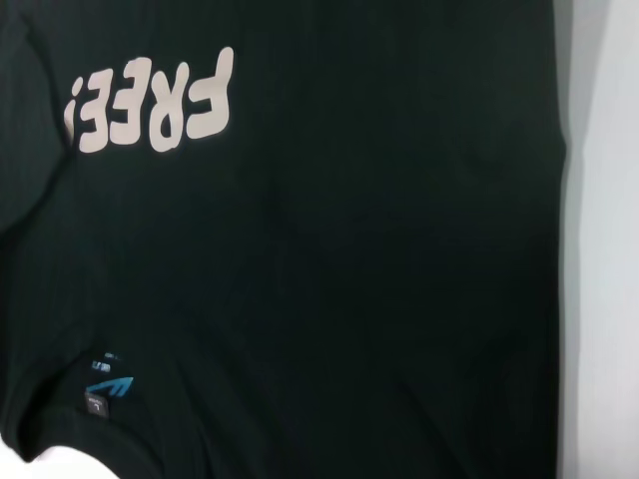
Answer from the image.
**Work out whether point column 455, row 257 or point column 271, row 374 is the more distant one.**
Point column 271, row 374 is further away.

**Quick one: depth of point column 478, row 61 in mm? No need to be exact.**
Depth: 226 mm.

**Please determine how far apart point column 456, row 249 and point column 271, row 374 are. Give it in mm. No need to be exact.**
That's roughly 106 mm.

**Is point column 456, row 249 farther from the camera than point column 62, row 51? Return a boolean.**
false

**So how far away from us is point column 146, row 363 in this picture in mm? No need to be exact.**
About 332 mm.

